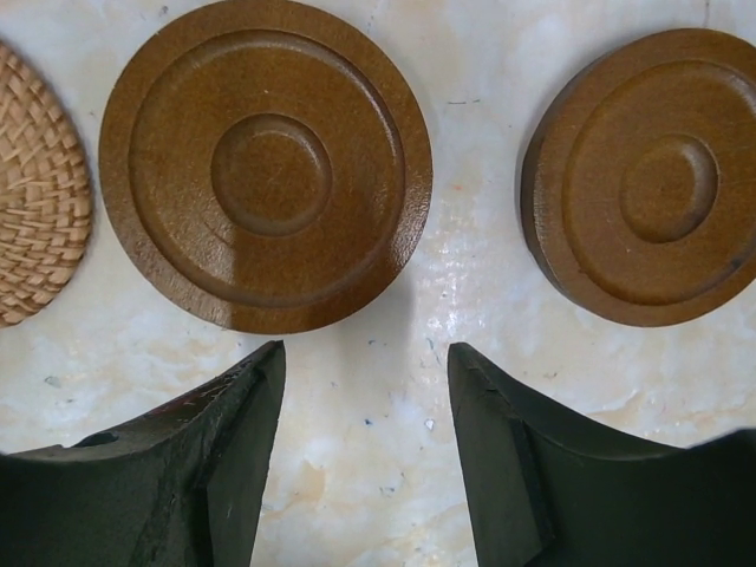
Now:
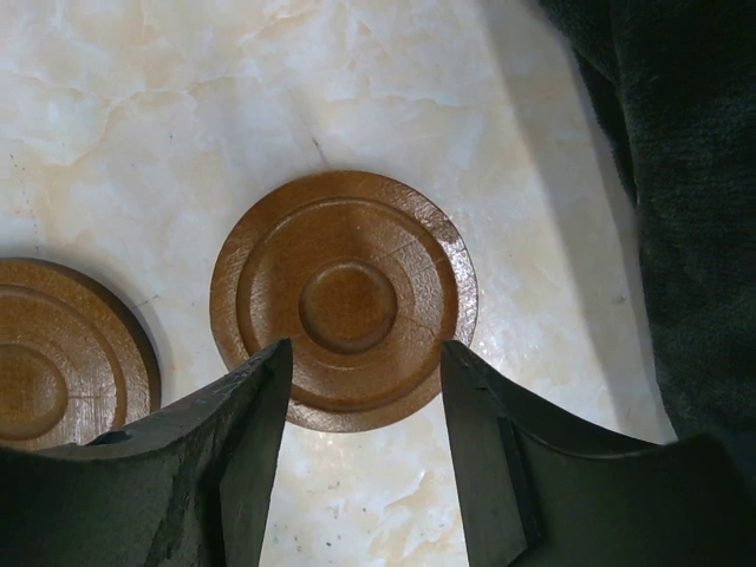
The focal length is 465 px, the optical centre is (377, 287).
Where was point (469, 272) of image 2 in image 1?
out of view
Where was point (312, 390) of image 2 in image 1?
[595, 264]
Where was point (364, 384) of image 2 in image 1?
[644, 277]
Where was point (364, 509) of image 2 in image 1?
hidden
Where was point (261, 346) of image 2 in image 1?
[572, 197]
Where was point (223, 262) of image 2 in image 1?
[584, 88]
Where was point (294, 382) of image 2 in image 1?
[584, 248]
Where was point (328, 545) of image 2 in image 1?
hidden
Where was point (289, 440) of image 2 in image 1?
[533, 311]
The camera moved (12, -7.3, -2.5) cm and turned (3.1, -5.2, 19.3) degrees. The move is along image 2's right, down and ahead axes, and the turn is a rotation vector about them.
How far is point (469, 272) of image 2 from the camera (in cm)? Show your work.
Same point in image 1: out of view, so can't triangulate
Estimated depth ≈ 19.3 cm
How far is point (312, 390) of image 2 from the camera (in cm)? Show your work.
Same point in image 1: (595, 264)
Lens distortion: small
With the camera's turn undone = (595, 264) rotated by (-3.1, 5.2, -19.3) degrees = (630, 207)
Disparity in x = 630 − 312 = 318 px
Pixels from centre = 630 − 377 = 253 px
Depth = (focal length × move right − pixels from centre × move ahead) ÷ disparity = (465 × 12 − 253 × (-2.5)) ÷ 318 = (5580 − (-632.5)) ÷ 318 = 6212.5 ÷ 318 = 19.5 cm
